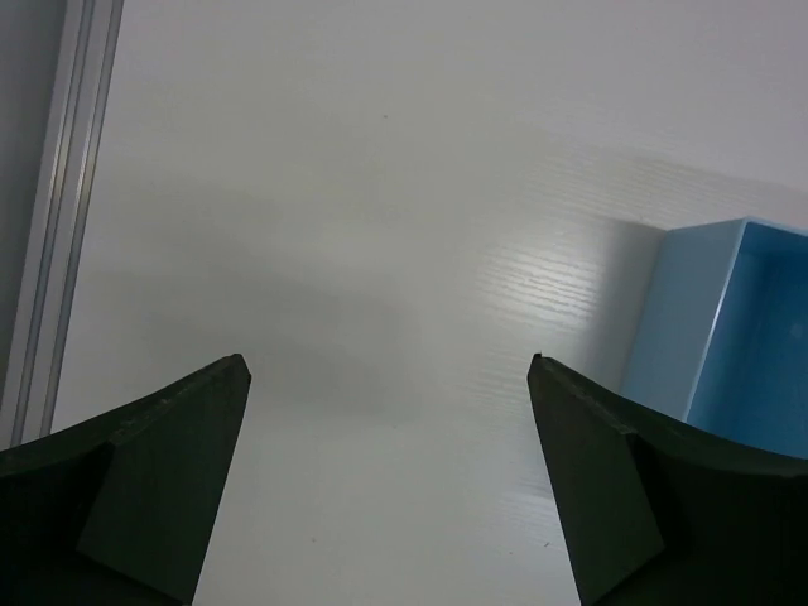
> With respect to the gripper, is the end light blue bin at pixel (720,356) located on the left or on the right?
right
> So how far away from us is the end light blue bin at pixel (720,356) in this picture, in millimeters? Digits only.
289
